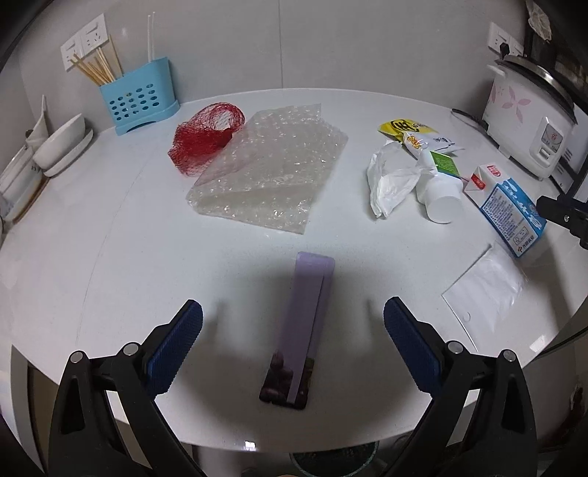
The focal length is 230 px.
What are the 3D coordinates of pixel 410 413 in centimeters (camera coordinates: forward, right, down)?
(9.6, 7.4, 10.7)

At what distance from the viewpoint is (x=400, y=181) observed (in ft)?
0.551

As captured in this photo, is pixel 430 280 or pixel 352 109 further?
pixel 352 109

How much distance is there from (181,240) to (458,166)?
34.9cm

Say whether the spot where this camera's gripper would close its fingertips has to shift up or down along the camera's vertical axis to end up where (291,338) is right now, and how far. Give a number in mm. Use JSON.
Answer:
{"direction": "down", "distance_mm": 24}

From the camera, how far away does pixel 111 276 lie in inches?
6.15

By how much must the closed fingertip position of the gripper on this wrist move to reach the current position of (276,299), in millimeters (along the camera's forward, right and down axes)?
(16, -10, 4)

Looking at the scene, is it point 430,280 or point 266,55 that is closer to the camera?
point 430,280

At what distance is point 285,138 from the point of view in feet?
0.737

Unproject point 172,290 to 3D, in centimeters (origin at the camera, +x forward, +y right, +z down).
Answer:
(15.1, -9.0, 3.6)

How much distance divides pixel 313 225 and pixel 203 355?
0.127m

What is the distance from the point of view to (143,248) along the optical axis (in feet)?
0.569

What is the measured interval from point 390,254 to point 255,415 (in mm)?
147

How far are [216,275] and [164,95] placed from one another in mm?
405

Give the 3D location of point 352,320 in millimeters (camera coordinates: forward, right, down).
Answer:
(136, 39, 51)

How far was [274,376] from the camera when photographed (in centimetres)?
11.4

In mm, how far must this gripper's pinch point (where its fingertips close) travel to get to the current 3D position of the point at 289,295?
17

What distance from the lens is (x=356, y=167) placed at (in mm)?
228

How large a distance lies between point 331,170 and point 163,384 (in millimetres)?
224

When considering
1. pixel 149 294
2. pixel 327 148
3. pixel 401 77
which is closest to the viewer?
pixel 149 294

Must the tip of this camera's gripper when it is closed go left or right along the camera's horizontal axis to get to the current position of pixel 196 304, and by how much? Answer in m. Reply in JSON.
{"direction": "left", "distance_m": 0.047}

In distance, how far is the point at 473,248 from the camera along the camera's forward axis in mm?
164

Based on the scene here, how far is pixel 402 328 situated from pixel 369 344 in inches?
1.82

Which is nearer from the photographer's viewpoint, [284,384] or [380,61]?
[284,384]

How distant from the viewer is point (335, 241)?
0.172 m

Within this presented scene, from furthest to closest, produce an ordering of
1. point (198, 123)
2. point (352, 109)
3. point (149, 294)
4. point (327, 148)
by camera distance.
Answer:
point (352, 109) → point (327, 148) → point (198, 123) → point (149, 294)

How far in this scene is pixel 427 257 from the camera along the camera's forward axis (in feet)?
0.530
